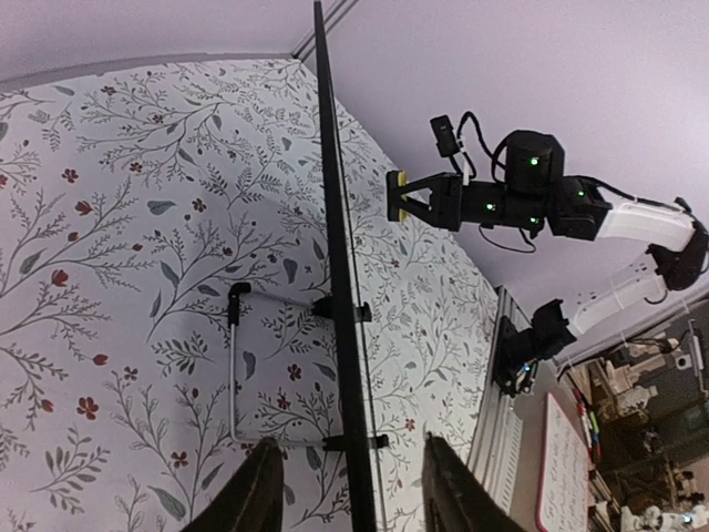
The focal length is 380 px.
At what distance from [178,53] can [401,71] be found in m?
0.46

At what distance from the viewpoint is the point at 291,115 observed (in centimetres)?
60.0

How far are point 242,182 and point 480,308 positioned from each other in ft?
1.68

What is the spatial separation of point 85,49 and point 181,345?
389 millimetres

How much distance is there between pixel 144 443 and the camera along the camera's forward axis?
0.23 metres

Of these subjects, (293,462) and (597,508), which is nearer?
(293,462)

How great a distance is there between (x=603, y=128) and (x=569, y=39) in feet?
0.61

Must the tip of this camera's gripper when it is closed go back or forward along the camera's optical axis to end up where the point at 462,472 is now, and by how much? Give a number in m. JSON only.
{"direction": "back", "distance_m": 0.022}

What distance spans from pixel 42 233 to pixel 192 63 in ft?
1.23

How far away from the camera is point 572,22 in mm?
543

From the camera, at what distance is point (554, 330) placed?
23.52 inches

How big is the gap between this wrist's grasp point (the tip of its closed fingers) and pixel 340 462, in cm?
28.0

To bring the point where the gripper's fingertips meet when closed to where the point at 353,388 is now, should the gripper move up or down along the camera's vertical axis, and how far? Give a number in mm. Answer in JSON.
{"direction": "up", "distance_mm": 20}

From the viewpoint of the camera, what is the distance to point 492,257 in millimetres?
842

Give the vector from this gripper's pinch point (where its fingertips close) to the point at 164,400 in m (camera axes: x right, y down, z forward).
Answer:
(-0.146, 0.057, 0.163)

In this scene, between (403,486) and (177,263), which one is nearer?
(177,263)

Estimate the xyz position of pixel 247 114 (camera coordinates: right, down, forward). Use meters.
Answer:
(-0.154, -0.218, 0.519)

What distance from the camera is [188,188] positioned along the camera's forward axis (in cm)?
37.9

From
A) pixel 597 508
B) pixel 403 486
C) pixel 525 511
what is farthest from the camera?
pixel 597 508

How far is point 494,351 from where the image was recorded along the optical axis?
26.26 inches

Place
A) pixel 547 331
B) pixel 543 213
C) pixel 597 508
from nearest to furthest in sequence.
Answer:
pixel 543 213
pixel 547 331
pixel 597 508

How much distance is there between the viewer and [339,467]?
1.080ft

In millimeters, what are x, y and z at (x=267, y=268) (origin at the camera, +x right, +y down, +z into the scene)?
(-90, 8, 402)

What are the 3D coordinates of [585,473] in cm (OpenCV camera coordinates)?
(57.5, 52.1, 70.2)

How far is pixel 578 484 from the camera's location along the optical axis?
649 millimetres

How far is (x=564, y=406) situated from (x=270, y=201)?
83.7 centimetres

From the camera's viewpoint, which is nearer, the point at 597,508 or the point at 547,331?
the point at 547,331
